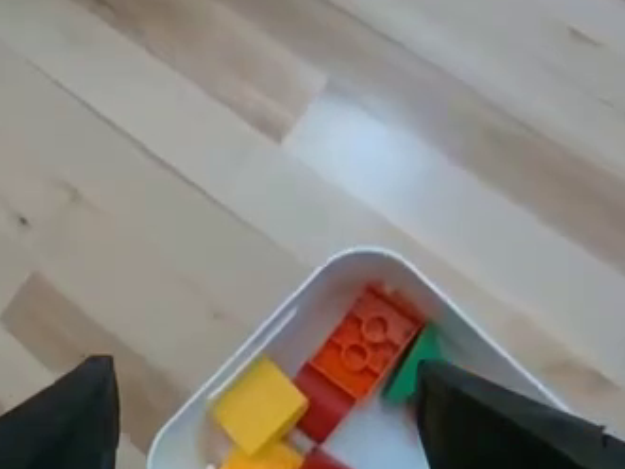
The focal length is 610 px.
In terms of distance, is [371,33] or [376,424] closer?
[376,424]

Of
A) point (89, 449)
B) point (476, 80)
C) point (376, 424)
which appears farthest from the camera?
point (476, 80)

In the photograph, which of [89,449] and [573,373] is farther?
[573,373]

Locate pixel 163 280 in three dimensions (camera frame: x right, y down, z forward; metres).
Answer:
(-0.083, 0.026, 0.333)

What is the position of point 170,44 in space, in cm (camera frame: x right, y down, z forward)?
(-8.2, -10.9, 35.1)

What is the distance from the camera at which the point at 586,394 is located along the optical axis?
1.030 ft

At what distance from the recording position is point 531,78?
337 millimetres

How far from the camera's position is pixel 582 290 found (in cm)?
32.1

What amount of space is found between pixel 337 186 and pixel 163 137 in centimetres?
10.2

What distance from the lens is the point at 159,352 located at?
327 millimetres

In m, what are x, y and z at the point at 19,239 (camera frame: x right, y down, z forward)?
(-0.172, 0.002, 0.340)

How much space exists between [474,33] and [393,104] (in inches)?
2.15

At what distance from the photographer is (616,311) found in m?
0.319

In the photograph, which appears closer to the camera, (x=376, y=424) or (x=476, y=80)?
(x=376, y=424)

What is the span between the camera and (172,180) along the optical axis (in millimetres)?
340

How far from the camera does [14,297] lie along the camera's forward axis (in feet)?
1.100

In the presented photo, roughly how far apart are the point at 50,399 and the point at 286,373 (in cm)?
22.7

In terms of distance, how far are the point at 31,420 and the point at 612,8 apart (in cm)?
35.1

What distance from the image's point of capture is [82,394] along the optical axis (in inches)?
3.28

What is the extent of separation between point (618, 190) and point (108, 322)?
0.271m

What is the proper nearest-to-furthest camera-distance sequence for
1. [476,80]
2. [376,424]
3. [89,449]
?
[89,449] < [376,424] < [476,80]

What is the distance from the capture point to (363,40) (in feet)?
1.131
